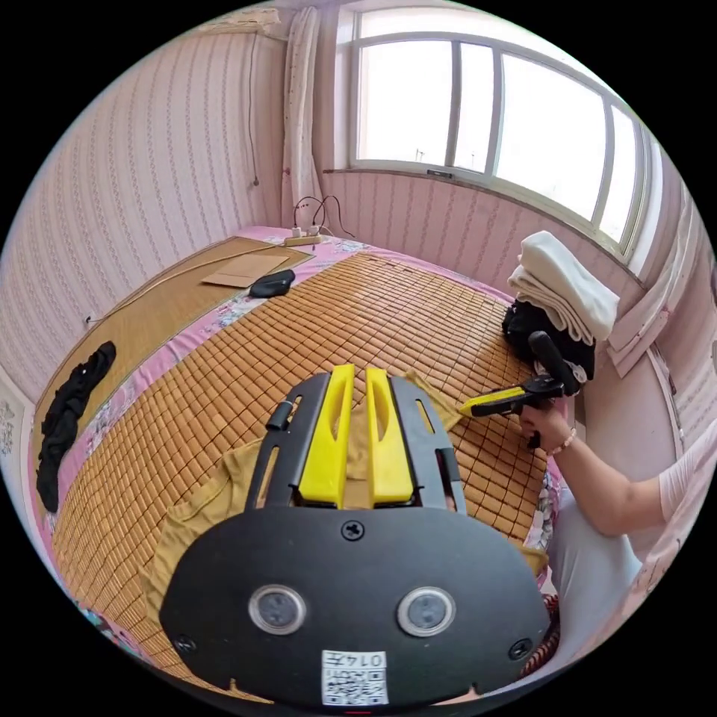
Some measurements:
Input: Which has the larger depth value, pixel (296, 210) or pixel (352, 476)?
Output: Pixel (296, 210) is the more distant one.
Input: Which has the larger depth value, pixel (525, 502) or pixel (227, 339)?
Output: Pixel (227, 339) is the more distant one.
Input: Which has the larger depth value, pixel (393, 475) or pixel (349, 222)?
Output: Pixel (349, 222) is the more distant one.
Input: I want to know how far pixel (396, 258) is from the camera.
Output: 0.826 m.
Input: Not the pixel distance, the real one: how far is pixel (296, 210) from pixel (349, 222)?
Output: I get 0.425 m.
